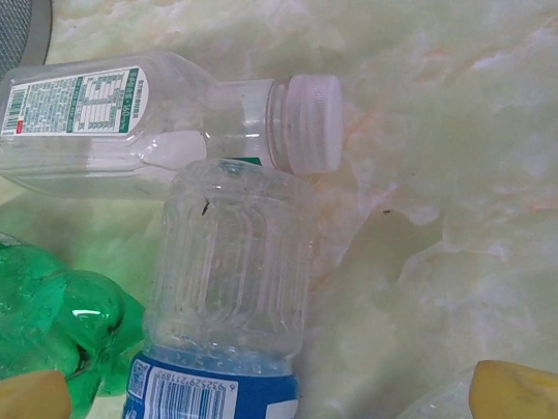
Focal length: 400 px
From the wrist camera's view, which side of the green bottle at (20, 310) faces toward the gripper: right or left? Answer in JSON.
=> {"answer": "right"}
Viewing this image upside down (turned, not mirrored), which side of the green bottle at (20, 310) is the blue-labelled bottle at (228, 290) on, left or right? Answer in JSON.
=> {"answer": "left"}
